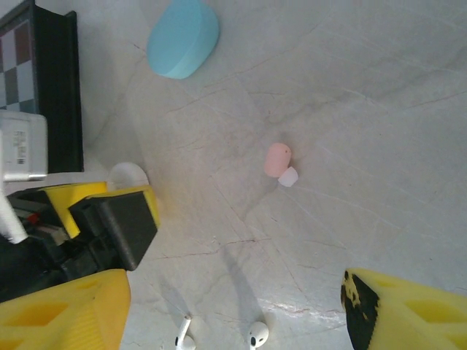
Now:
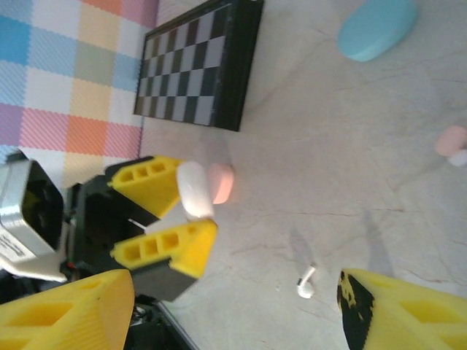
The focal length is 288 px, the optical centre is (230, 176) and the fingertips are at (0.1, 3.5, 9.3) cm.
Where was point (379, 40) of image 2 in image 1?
[187, 53]
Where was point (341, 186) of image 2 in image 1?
[194, 221]
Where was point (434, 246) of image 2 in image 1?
[289, 274]
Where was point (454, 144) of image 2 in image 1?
[280, 164]
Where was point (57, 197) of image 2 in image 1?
out of view
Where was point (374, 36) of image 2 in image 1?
[181, 48]
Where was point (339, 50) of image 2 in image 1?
[152, 68]
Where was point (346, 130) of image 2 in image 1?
[184, 157]
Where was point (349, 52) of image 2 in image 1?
[162, 70]
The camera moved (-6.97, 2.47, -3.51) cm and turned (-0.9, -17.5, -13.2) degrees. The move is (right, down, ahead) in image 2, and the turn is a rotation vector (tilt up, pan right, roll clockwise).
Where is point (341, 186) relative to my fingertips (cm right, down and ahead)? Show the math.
Match in image 1: (194, 221)
Lens distortion: small
Without the rotation = (194, 221) rotated by (0.9, 17.5, 13.2) degrees = (273, 217)
Parallax in x = 273 - 341 = -68 px
Pixels from centre = 273 - 230 = 43 px
Depth = (focal length * move right - pixels from centre * move ahead) / parallax = (288 * (-6.97) - 43 * (-3.51)) / (-68) = (-2007.36 - (-150.93)) / (-68) = -1856.43 / (-68) = 27.3 cm
Right of the camera = (x - centre x) * depth / focal length = (341 - 230) * 27.3 / 288 = 10.5 cm
Down from the camera = (y - centre y) * depth / focal length = (186 - 176) * 27.3 / 288 = 0.9 cm
From the fingertips = (right, down, depth) - fingertips = (10.5, 0.9, 27.3) - (0.1, 3.5, 9.3) = (10.4, -2.6, 18.0) cm
Between the fingers? no
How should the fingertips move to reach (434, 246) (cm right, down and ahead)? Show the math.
Match in image 1: (289, 274)
Lens distortion: small
Without the rotation = (289, 274) rotated by (0.9, 17.5, 13.2) degrees = (361, 302)
Parallax in x = 361 - 434 = -73 px
Pixels from centre = 361 - 230 = 131 px
Depth = (focal length * move right - pixels from centre * move ahead) / parallax = (288 * (-6.97) - 131 * (-3.51)) / (-73) = (-2007.36 - (-459.81)) / (-73) = -1547.55 / (-73) = 21.2 cm
Right of the camera ~ 15.3 cm
Down from the camera ~ 5.2 cm
From the fingertips = (right, down, depth) - fingertips = (15.3, 5.2, 21.2) - (0.1, 3.5, 9.3) = (15.2, 1.7, 11.9) cm
Between the fingers? no
